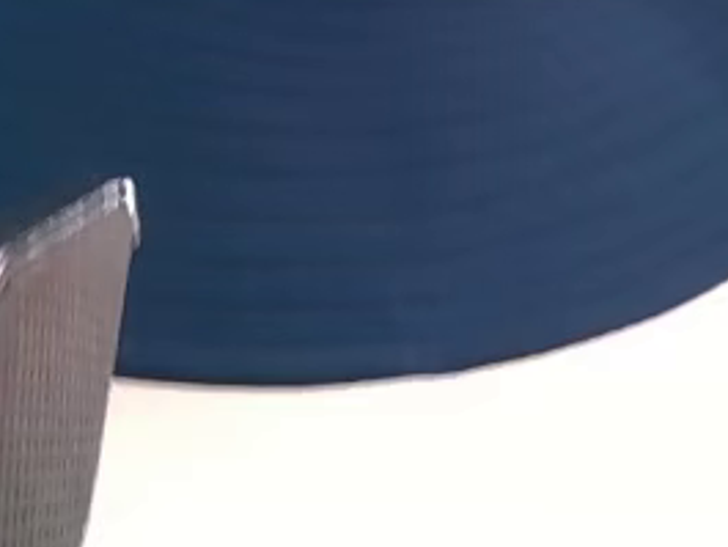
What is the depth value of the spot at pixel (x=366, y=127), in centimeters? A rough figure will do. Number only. 16
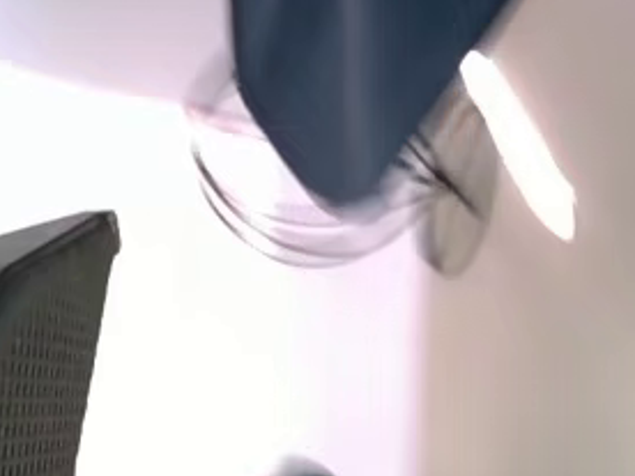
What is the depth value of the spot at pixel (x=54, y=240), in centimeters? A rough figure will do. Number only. 9
